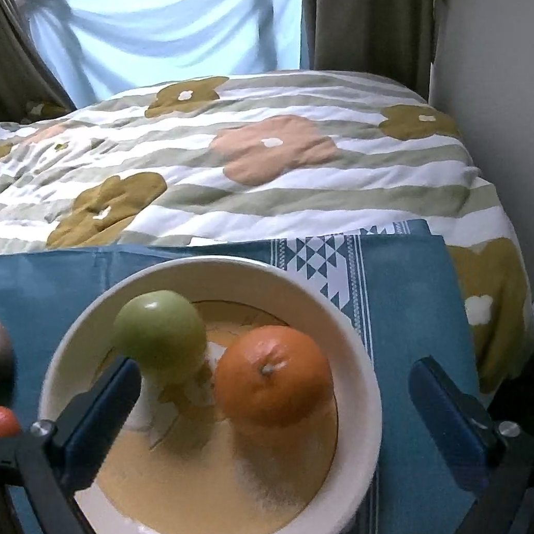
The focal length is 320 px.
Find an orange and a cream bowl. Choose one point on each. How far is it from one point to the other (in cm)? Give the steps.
Orange: at (275, 377), depth ≈ 13.5 cm
Cream bowl: at (220, 268), depth ≈ 20.5 cm
Gap across the image ≈ 6.0 cm
Depth gap = 20.5 − 13.5 = 7.0 cm
Total distance = √(gap across the image² + depth gap²) = √(6.0² + 7.0²) = 9.2 cm
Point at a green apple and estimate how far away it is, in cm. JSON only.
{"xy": [160, 330], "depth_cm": 15.7}
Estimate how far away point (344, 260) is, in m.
0.235
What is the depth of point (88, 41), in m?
1.007
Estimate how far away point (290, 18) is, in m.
1.032
